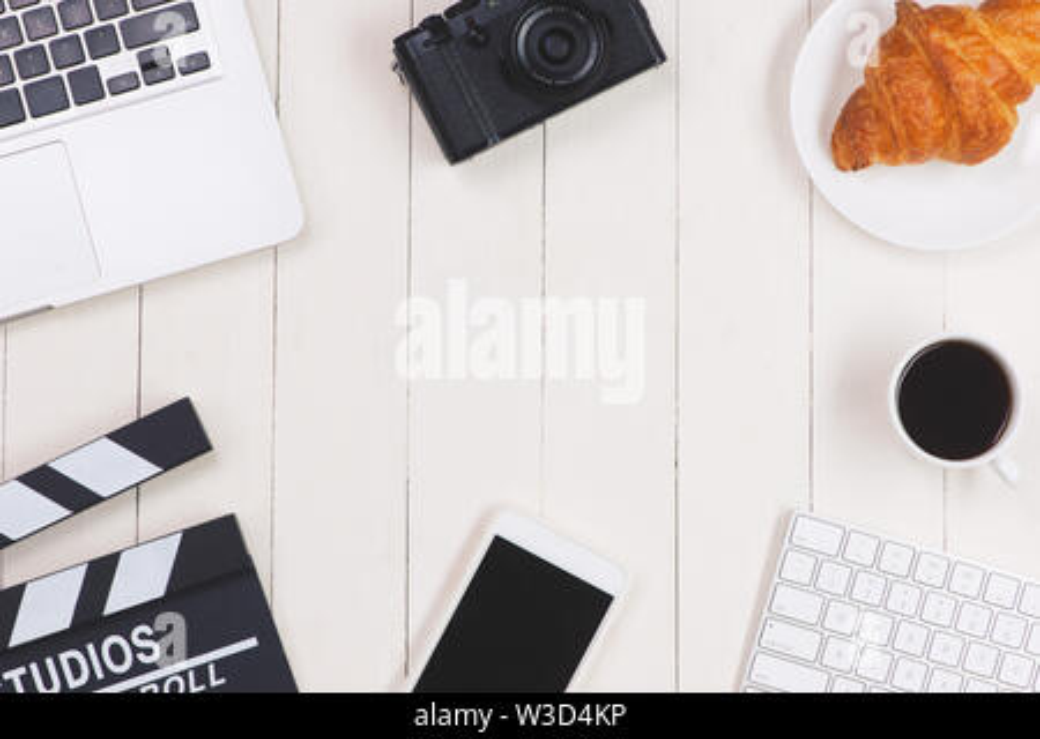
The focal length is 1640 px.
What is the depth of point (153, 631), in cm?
81.3
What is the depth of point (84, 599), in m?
0.812
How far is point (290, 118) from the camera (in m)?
0.823
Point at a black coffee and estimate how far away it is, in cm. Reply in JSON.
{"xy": [955, 400], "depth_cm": 79.1}
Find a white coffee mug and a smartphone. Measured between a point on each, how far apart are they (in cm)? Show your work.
White coffee mug: pixel (1013, 419), depth ~ 78.2 cm
Smartphone: pixel (523, 615), depth ~ 82.3 cm
Offset in the image plane ~ 25.4 cm
Depth offset = 82.3 - 78.2 = 4.1 cm
Total distance = sqrt(offset in the image plane**2 + depth offset**2) = sqrt(25.4**2 + 4.1**2) = 25.7 cm
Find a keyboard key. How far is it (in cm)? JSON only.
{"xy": [786, 675], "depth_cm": 81.4}
